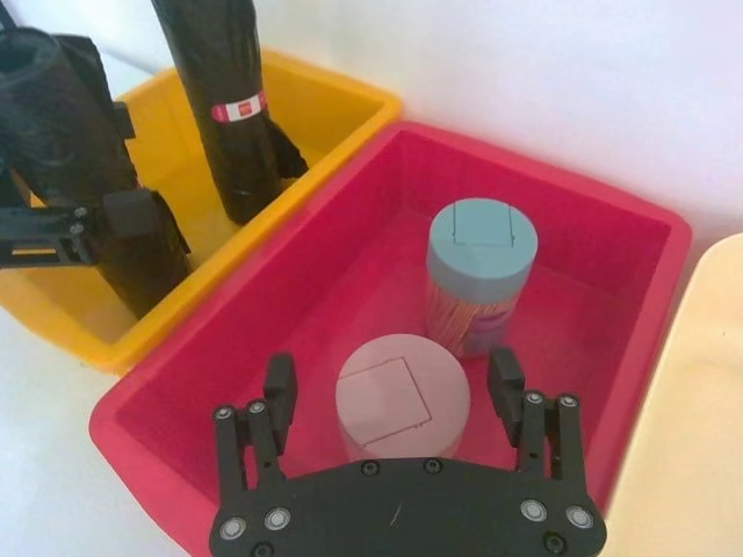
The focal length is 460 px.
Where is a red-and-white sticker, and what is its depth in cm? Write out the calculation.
Pixel: (226, 109)
Opposite edges: (213, 117), (266, 101)
Size in the image = sqrt((266 - 213)^2 + (117 - 101)^2) = 55 px
Real size ≈ 3.2 cm
Depth = focal length * real size / size in the image = 460 * 3.2 / 55 = 26.8 cm
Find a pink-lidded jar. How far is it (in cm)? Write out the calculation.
Pixel: (401, 400)
Opposite edges: (336, 396), (469, 396)
Size in the image = 469 - 336 = 133 px
Real size ≈ 4.8 cm
Depth = focal length * real size / size in the image = 460 * 4.8 / 133 = 16.6 cm
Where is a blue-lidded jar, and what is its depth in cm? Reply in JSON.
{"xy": [478, 267], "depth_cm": 19.7}
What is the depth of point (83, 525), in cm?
21.9
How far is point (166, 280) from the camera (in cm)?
25.6
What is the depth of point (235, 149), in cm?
27.5
